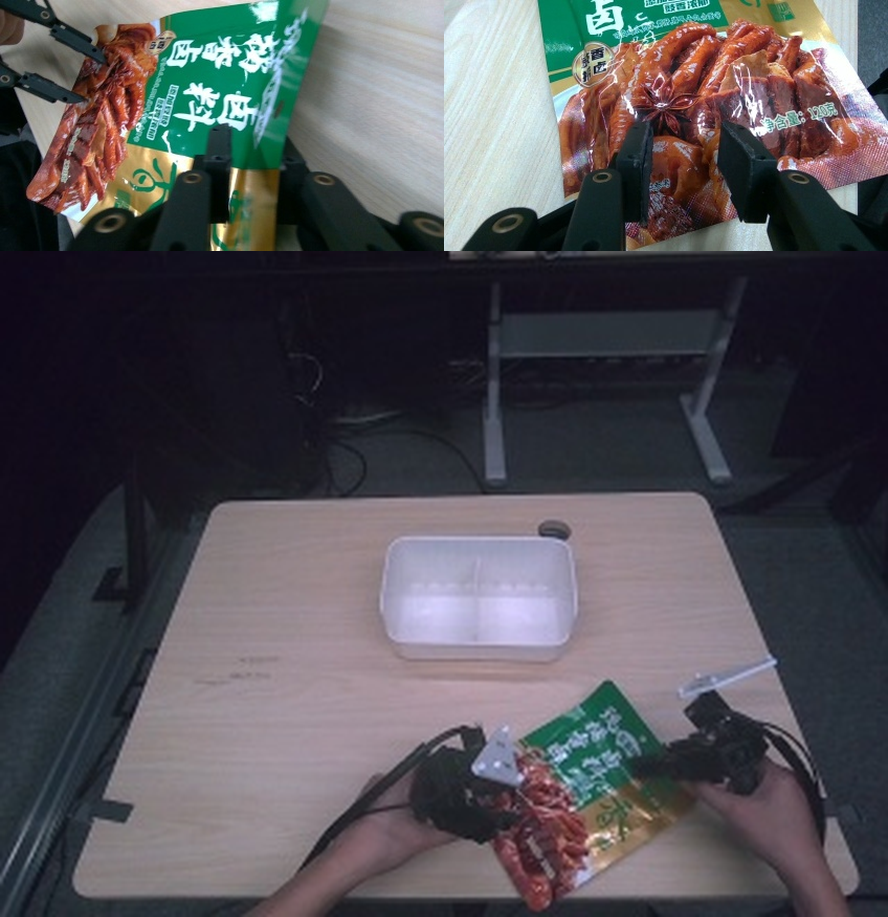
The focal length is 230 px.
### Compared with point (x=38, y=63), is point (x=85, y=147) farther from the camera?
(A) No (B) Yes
A

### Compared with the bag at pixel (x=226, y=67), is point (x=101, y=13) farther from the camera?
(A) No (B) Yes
B

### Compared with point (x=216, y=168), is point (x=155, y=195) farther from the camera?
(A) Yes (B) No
A

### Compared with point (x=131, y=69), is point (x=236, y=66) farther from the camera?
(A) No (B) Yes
A

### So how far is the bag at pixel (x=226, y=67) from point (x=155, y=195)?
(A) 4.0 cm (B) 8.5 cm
B

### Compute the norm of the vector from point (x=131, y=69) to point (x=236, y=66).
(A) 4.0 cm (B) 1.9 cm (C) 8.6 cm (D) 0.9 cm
C

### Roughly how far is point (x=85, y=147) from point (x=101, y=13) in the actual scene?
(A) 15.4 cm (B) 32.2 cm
A

